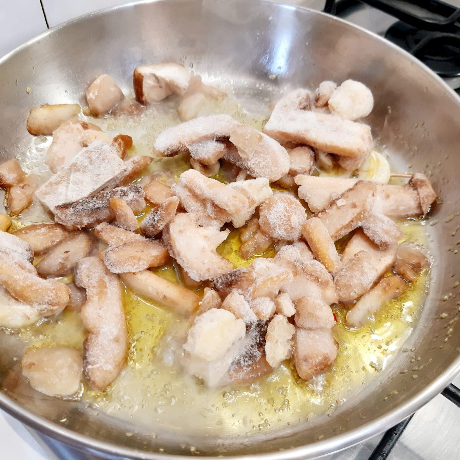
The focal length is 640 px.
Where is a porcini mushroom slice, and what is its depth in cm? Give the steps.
Location: (102, 323)
Endpoints: (96, 257), (107, 385)
Size in the image = √((107 - 96)² + (385 - 257)²) = 128 px
Actual size ≈ 5.8 cm
Distance from the camera = focal length × actual size / size in the image = 640 × 5.8 / 128 = 29.0 cm
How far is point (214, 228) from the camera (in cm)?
31.7
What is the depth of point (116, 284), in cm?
30.0
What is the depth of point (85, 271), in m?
0.301
